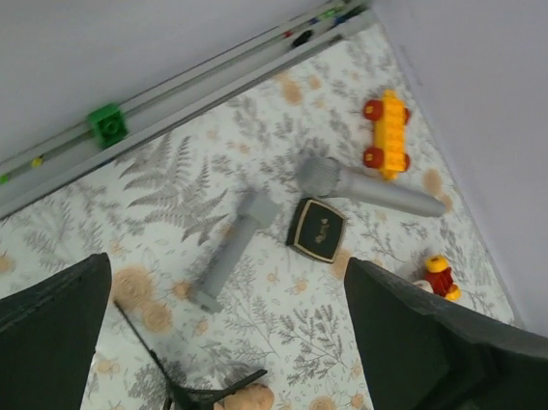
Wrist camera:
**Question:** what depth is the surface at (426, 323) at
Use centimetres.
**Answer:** 9.0 centimeters

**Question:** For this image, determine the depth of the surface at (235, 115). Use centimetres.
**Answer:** 48.1 centimeters

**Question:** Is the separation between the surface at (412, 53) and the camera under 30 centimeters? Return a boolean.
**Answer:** false

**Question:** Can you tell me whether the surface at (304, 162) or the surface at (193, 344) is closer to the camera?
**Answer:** the surface at (193, 344)

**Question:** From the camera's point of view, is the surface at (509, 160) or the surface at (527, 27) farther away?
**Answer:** the surface at (509, 160)

